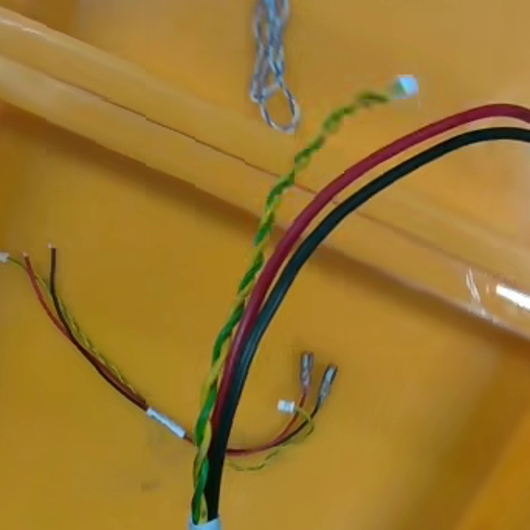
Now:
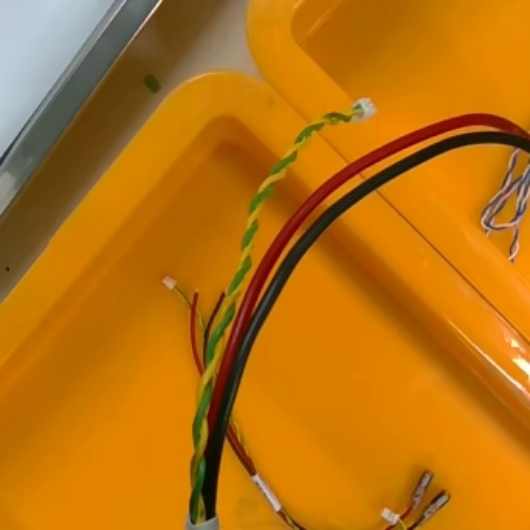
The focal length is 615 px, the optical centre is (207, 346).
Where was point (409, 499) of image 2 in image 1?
[300, 385]
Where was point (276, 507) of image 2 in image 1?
[180, 434]
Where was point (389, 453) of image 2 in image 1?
[262, 346]
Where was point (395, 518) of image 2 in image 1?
[293, 407]
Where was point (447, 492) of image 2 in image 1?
[332, 365]
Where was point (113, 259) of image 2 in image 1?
out of view
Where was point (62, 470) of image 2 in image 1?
out of view
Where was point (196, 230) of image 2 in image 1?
[5, 200]
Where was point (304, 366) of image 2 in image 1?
[149, 290]
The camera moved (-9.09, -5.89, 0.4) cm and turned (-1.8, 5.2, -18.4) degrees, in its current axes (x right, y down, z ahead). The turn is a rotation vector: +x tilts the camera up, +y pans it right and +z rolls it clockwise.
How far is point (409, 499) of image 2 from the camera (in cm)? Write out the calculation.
In image 1: (300, 385)
Lens distortion: small
Corrected for the turn = (300, 385) rotated by (1.8, -5.2, 18.4) degrees = (231, 384)
Disparity in x = 231 − 409 = -178 px
Pixels from centre = 231 − 207 = 24 px
Depth = (focal length × move right − pixels from centre × move ahead) / disparity = (615 × (-9.09) − 24 × 0.4) / (-178) = (-5590.35 − 9.6) / (-178) = -5599.95 / (-178) = 31.5 cm
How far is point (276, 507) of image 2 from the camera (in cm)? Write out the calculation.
In image 1: (180, 434)
Lens distortion: small
Corrected for the turn = (180, 434) rotated by (1.8, -5.2, 18.4) degrees = (101, 393)
Disparity in x = 101 − 276 = -175 px
Pixels from centre = 101 − 207 = -106 px
Depth = (focal length × move right − pixels from centre × move ahead) / disparity = (615 × (-9.09) − (-106) × 0.4) / (-175) = (-5590.35 − (-42.4)) / (-175) = -5547.95 / (-175) = 31.7 cm
